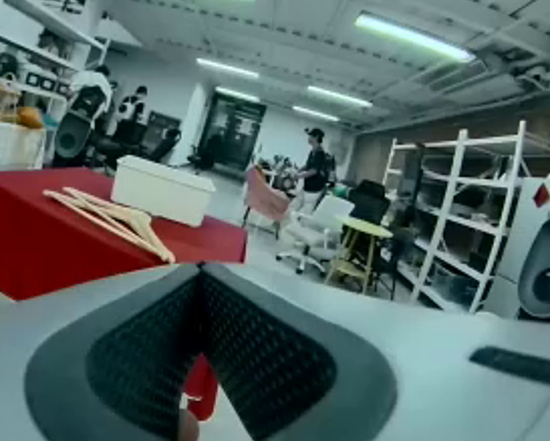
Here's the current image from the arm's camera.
[request] Is the surface at x=240, y=242 further away from the camera than the surface at x=337, y=143? (yes/no)
[reply] No.
[request] Depth reading at the surface at x=236, y=131 (meters)?
[reply] 5.84 m.
[request] Less than 10 m between the lens and the surface at x=244, y=139? (yes/no)
[reply] Yes.
[request] The surface at x=220, y=256 and the surface at x=420, y=33: distance (meters)?
[reply] 2.74 m.
[request] Say the depth of the surface at x=420, y=33. [meters]
[reply] 2.41 m.
[request] Which is nearest the camera out of the surface at x=220, y=256 and the surface at x=226, y=9?
[reply] The surface at x=220, y=256.
[request] Estimate the distance that separates the surface at x=226, y=9 and the surface at x=236, y=131. [meters]
[reply] 2.62 m.
